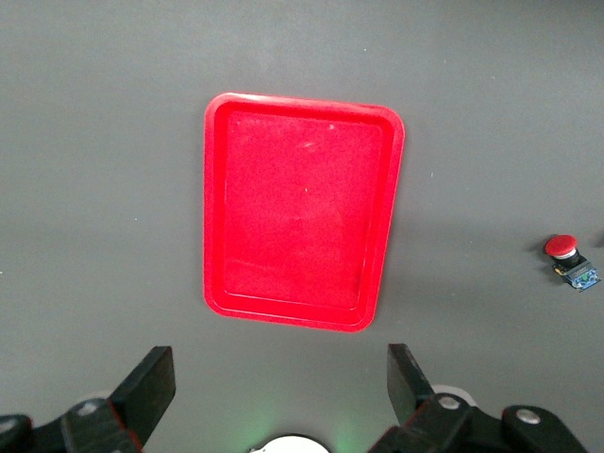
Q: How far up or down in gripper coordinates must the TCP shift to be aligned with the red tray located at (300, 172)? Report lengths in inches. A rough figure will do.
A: Up by 4 in.
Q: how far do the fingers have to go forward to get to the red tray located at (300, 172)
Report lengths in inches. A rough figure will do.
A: About 15 in.
